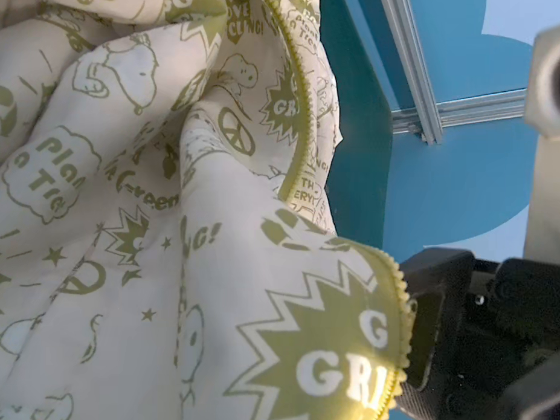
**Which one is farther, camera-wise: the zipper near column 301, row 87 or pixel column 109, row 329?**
zipper near column 301, row 87

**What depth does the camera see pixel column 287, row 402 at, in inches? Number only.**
3.1

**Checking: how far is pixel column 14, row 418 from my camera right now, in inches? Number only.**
5.4

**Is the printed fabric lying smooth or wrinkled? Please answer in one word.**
Wrinkled

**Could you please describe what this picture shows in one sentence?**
A close-up shows white fabric with green cartoon prints and yellow-green zipper teeth along its edges, next to a black gripper, with a blue surface and metal rails in the background.

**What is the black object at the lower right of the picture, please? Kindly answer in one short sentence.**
It is part of a robotic or hand-held gripper.

